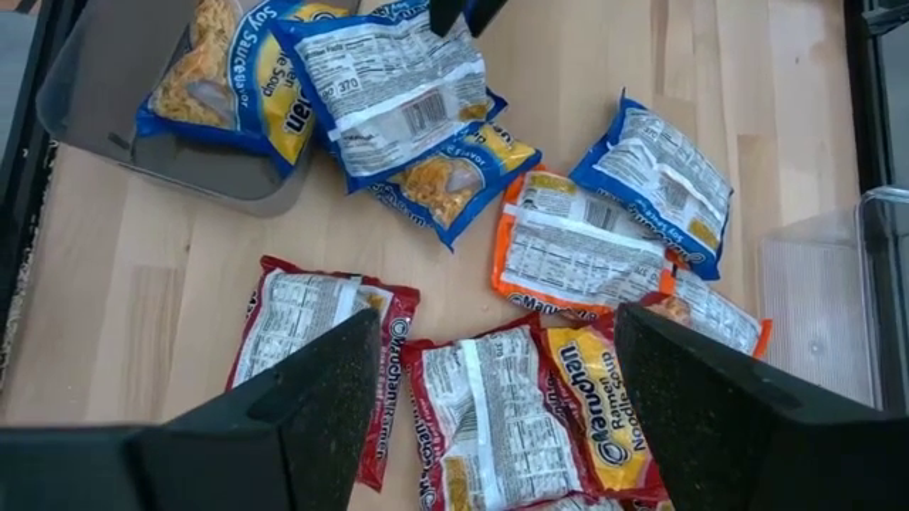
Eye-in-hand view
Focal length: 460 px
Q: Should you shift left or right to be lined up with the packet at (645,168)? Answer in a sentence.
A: With respect to the fingers, the packet at (645,168) is located on the right.
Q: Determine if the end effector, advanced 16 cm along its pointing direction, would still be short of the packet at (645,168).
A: Yes.
